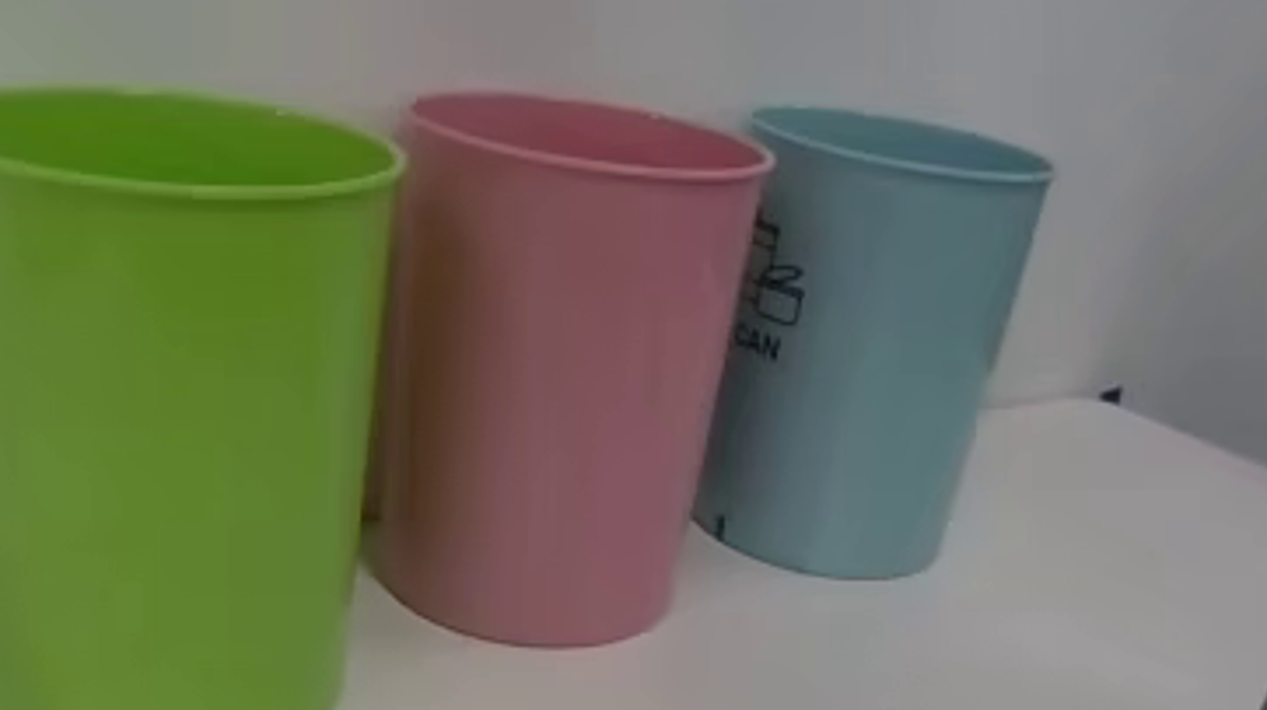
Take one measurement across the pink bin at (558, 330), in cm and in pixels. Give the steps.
Physical size ≈ 25.0 cm
Opposite edges: (474, 635), (596, 106)
Size in pixels = sqrt((596 - 474)^2 + (635 - 106)^2) = 543 px
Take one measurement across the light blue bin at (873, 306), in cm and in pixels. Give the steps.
Physical size ≈ 25.3 cm
Opposite edges: (831, 575), (906, 124)
Size in pixels = sqrt((906 - 831)^2 + (575 - 124)^2) = 457 px
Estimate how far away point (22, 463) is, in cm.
44.3
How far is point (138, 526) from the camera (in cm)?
44.7
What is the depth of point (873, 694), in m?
0.607
